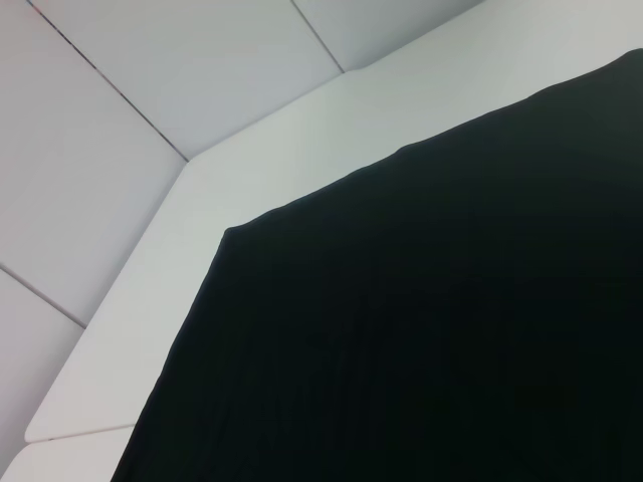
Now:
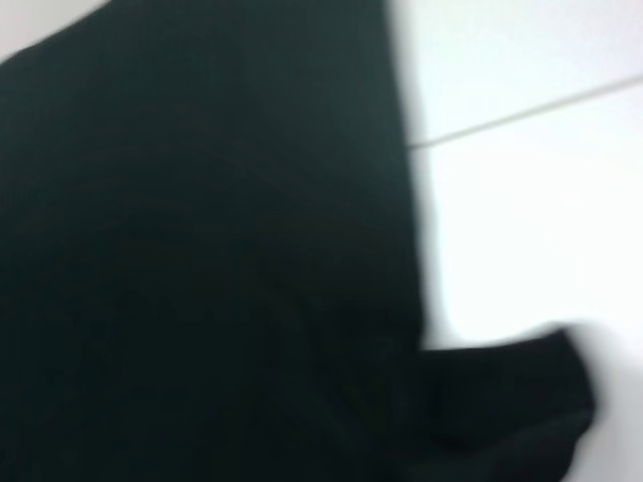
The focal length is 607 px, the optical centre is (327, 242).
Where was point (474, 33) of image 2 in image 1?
out of view
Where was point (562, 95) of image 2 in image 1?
out of view
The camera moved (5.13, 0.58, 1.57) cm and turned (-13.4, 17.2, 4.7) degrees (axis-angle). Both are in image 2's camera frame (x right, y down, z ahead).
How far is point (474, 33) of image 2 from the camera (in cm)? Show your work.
In image 1: out of view, so can't triangulate
Estimated depth ~ 37.5 cm
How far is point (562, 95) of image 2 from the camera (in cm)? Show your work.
In image 1: out of view, so can't triangulate
Estimated depth ~ 32.8 cm
